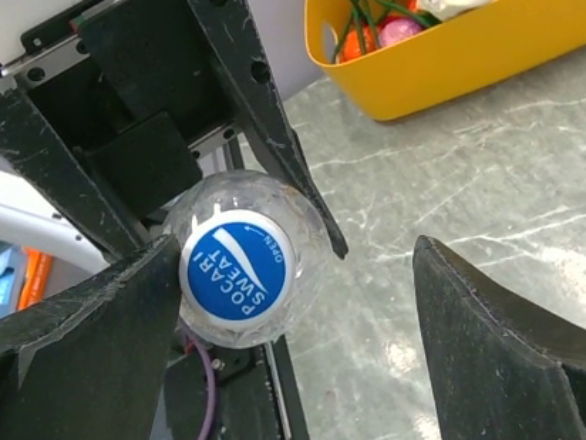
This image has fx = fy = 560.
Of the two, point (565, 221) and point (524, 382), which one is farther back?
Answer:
point (565, 221)
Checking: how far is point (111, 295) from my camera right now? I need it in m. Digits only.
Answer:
0.102
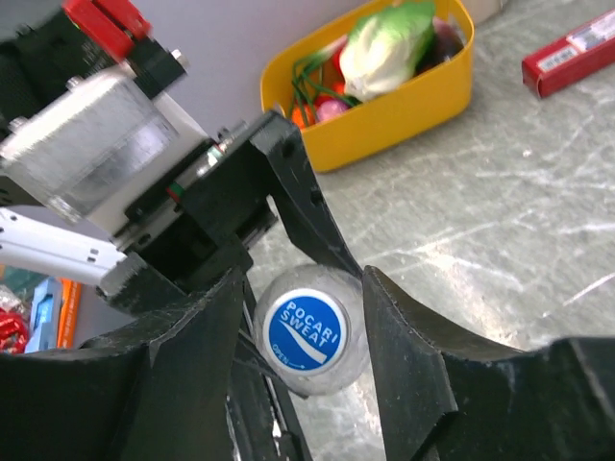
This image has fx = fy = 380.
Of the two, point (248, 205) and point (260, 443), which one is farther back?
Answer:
point (260, 443)
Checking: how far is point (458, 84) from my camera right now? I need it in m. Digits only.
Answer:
0.509
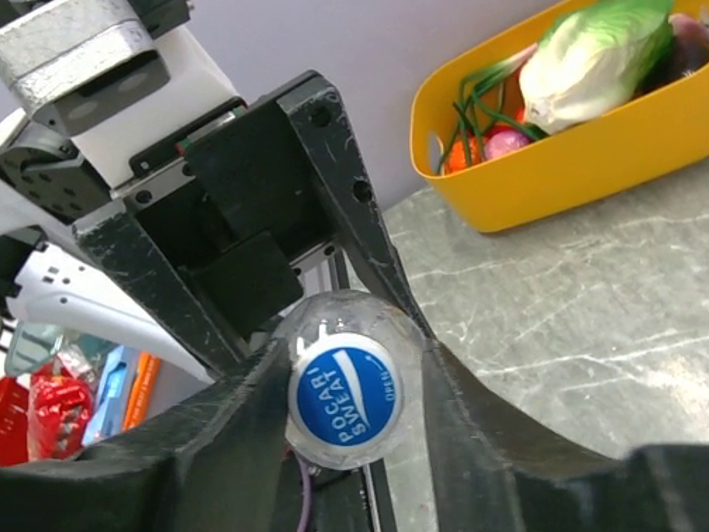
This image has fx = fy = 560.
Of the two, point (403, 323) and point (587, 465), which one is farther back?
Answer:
point (403, 323)
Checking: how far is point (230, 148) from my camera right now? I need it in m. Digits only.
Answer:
0.211
